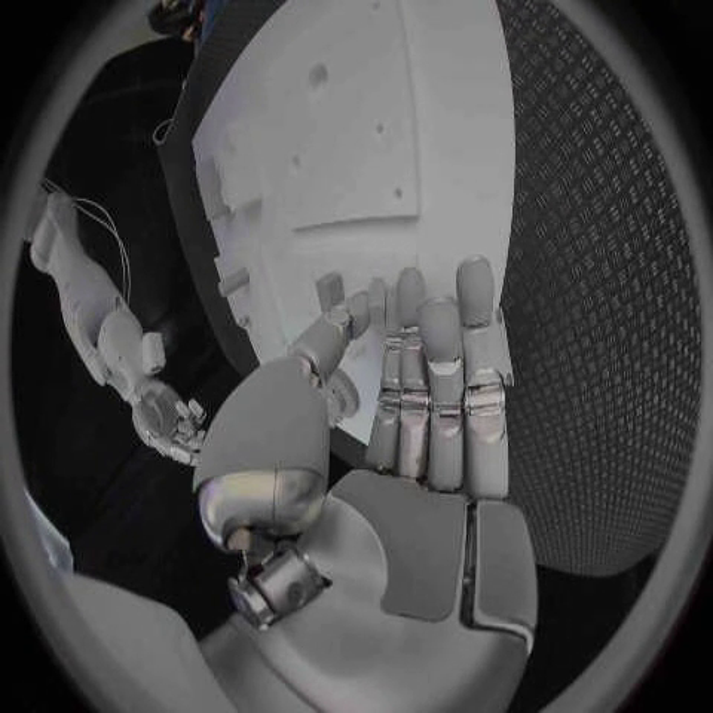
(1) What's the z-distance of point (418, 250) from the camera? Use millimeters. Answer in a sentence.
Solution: The distance from the camera to point (418, 250) is 112 millimeters.
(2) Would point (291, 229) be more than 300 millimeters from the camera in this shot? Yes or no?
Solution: no
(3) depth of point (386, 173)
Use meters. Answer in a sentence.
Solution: In camera coordinates, point (386, 173) has a depth of 0.092 meters.
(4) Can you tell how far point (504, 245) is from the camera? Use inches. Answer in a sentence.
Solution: Relative to the camera, point (504, 245) sits at a depth of 3.2 inches.
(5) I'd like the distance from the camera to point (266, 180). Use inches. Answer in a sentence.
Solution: The distance between the lens and point (266, 180) is 5.7 inches.
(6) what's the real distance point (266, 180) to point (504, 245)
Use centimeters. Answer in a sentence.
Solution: In the real scene, point (266, 180) and point (504, 245) are separated by 19.1 centimeters, point to point.
